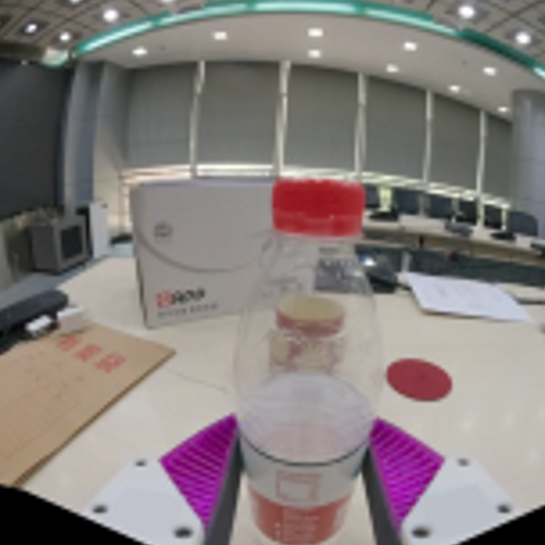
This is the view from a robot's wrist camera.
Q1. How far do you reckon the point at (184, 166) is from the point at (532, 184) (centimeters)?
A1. 546 cm

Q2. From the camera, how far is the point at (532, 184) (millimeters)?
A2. 3230 mm

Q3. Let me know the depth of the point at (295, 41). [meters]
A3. 3.45 m

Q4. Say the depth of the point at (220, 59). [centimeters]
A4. 419 cm

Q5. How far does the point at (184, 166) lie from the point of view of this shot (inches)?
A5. 192 in

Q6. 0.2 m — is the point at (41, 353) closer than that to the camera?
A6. No

